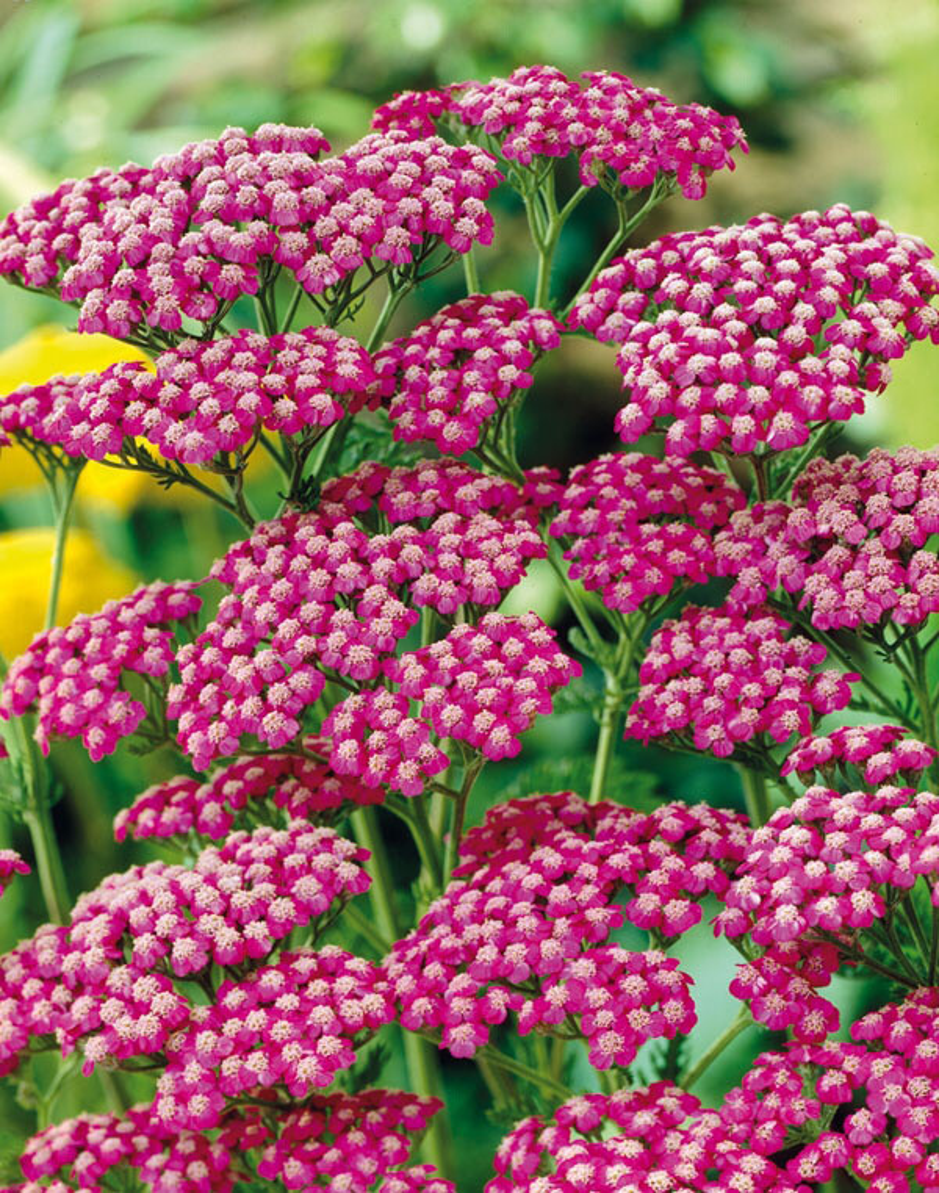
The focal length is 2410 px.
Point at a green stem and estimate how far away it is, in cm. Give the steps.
Location: (413, 1043)
Edges: (363, 808), (445, 1174)
Span in the image = √((445 - 363)² + (1174 - 808)²) = 375 px
Physical span ≈ 6.6 cm
Depth = focal length × physical span / span in the image = 2410 × 6.6 / 375 = 42.4 cm
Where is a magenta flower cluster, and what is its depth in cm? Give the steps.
Location: (340, 598)
Edges: (171, 714), (512, 486)
Span in the image = √((512 - 171)² + (714 - 486)²) = 410 px
Physical span ≈ 6.5 cm
Depth = focal length × physical span / span in the image = 2410 × 6.5 / 410 = 38.2 cm
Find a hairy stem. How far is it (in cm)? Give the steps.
Location: (60, 539)
Edges: (47, 628), (72, 465)
Span in the image = √((72 - 47)² + (628 - 465)²) = 165 px
Physical span ≈ 2.9 cm
Depth = focal length × physical span / span in the image = 2410 × 2.9 / 165 = 42.4 cm
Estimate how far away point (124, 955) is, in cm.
37.9
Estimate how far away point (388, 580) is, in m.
0.378
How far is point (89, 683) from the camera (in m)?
0.394
